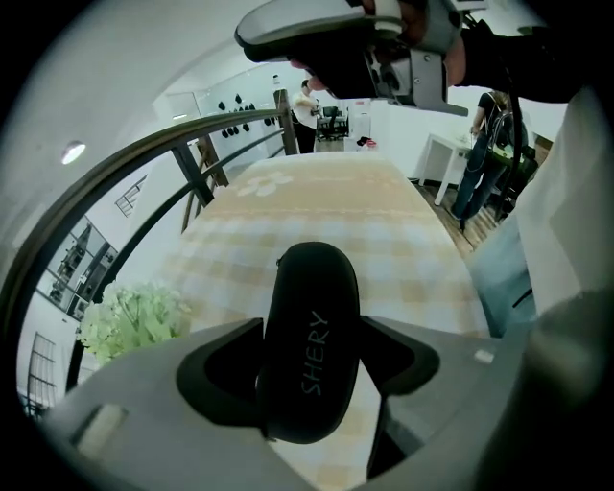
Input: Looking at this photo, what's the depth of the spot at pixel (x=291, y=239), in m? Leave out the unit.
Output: 0.239
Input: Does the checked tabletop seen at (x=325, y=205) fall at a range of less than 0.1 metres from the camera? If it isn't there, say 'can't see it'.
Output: no
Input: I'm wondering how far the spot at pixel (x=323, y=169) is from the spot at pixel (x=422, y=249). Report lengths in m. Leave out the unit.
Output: 0.382
